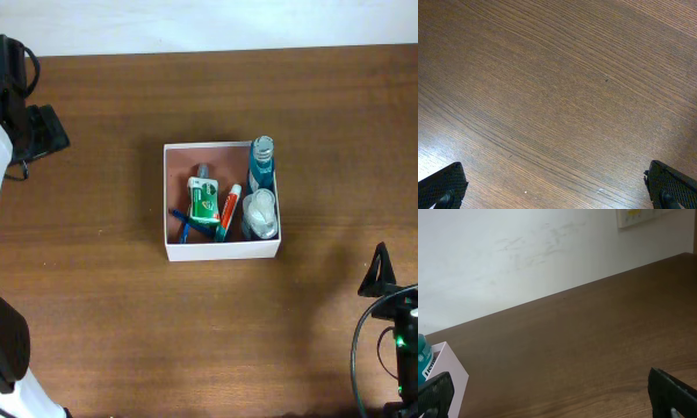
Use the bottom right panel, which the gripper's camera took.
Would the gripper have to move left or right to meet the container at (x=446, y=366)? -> Left
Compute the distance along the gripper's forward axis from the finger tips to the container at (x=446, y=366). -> ~18.1 centimetres
